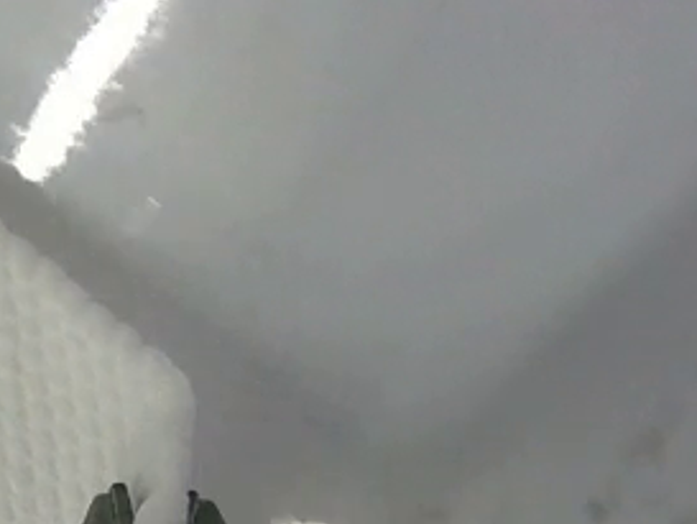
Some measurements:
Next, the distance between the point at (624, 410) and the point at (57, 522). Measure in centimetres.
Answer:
Approximately 8.9 cm.
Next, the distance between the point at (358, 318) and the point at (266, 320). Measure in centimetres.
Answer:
Approximately 1.5 cm.
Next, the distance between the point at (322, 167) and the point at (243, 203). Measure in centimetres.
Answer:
Approximately 1.4 cm.
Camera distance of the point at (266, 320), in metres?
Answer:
Estimated at 0.162 m.
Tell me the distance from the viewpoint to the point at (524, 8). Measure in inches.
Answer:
Roughly 5.9 in from the viewpoint.
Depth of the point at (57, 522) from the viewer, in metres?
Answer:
It's 0.148 m away.
